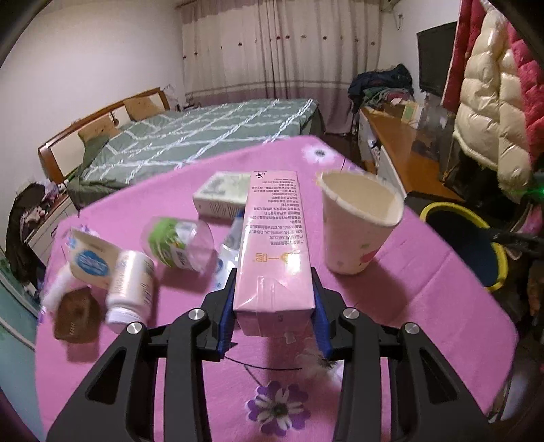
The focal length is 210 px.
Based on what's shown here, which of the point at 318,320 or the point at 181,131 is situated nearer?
the point at 318,320

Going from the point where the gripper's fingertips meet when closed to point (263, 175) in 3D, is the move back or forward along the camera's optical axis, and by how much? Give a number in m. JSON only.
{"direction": "forward", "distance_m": 0.039}

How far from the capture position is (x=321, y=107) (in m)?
2.52

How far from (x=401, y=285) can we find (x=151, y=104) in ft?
9.68

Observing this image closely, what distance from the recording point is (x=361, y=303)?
17.6cm

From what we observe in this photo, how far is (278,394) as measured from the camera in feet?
0.40

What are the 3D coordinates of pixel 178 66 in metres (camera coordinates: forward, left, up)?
(2.418, 1.475, 2.545)

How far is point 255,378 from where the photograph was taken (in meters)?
0.14

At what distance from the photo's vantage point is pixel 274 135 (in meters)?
1.01

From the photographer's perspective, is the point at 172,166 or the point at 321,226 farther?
the point at 172,166

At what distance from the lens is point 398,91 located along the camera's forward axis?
59.12 inches

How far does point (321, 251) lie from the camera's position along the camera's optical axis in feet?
0.76

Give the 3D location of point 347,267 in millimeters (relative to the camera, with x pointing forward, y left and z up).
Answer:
(191, -75, -42)

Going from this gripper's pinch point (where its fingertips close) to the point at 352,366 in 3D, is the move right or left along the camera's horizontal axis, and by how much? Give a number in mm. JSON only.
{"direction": "right", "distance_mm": 26}

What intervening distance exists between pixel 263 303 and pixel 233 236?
5.29 inches

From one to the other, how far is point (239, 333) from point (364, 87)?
2441 mm

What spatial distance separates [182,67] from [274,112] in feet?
8.12

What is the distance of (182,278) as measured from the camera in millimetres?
216

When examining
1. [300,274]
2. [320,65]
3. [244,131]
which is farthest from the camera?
[320,65]

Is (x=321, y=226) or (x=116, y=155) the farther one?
(x=116, y=155)

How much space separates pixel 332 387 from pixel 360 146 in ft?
6.99

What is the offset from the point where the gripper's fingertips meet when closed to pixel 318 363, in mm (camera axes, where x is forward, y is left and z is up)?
(9, -40, -78)

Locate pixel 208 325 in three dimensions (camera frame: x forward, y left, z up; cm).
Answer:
(7.2, 2.4, -3.9)

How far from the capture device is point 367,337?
0.198ft

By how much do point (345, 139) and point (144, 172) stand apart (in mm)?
2543

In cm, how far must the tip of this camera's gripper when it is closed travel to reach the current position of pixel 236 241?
9.3

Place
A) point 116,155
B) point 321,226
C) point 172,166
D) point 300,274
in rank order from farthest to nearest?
point 116,155, point 172,166, point 321,226, point 300,274
